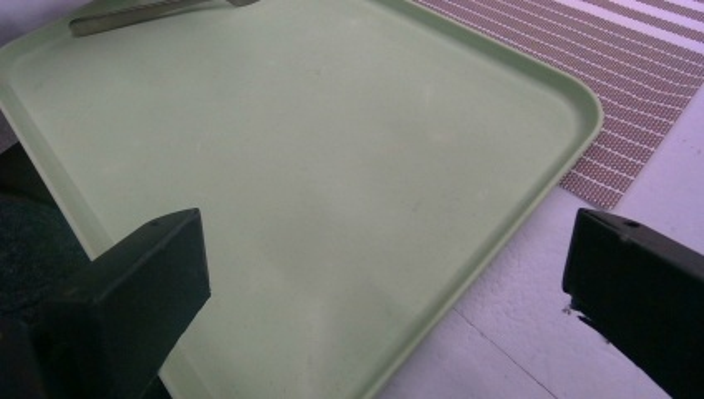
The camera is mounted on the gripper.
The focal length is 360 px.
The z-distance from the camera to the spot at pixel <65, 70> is 28.3 cm.
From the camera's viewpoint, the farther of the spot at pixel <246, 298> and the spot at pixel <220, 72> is the spot at pixel <220, 72>.
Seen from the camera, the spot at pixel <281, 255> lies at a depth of 18.7 cm.
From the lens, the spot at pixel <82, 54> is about 29.2 cm away.
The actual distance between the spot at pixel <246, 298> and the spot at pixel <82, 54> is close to 26.3 cm.
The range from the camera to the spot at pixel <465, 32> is 25.0 cm.
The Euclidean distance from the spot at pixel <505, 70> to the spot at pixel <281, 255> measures 18.6 cm.
